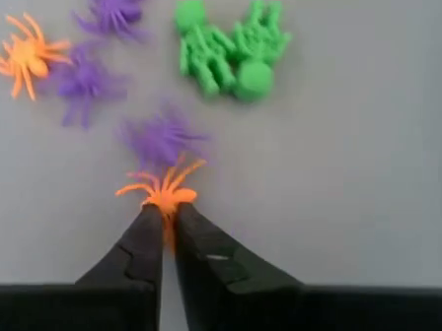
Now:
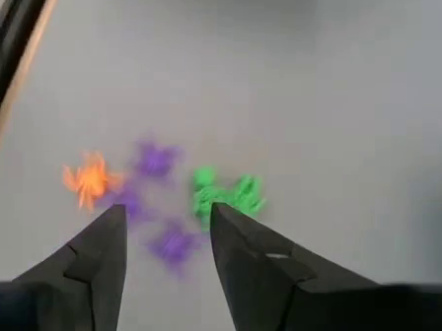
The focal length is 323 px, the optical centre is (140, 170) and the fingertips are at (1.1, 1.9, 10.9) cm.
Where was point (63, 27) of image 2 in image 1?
out of view
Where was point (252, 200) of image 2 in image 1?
[270, 37]
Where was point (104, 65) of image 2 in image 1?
out of view
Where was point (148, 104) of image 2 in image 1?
out of view
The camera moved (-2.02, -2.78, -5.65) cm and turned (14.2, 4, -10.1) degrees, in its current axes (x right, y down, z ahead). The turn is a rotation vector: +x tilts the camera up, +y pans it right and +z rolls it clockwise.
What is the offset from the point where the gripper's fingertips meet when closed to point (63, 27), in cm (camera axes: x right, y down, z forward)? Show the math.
Match in image 1: out of view, so can't triangulate
Estimated depth ≈ 23.2 cm
Right of the camera = (x − centre x) × depth ÷ focal length = (63 − 140) × 23.2 ÷ 323 = -5.5 cm
Down from the camera = (y − centre y) × depth ÷ focal length = (27 − 170) × 23.2 ÷ 323 = -10.3 cm
From the fingertips = (right, down, depth) − fingertips = (-5.5, -10.3, 23.2) − (1.1, 1.9, 10.9) = (-6.6, -12.2, 12.3) cm
Would closing now pinch that exact spot? no
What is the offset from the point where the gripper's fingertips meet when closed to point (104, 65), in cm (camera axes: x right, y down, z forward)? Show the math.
Match in image 1: out of view, so can't triangulate
Estimated depth ≈ 22.2 cm
Right of the camera = (x − centre x) × depth ÷ focal length = (104 − 140) × 22.2 ÷ 323 = -2.5 cm
Down from the camera = (y − centre y) × depth ÷ focal length = (65 − 170) × 22.2 ÷ 323 = -7.2 cm
From the fingertips = (right, down, depth) − fingertips = (-2.5, -7.2, 22.2) − (1.1, 1.9, 10.9) = (-3.6, -9.1, 11.3) cm
Would closing now pinch that exact spot? no
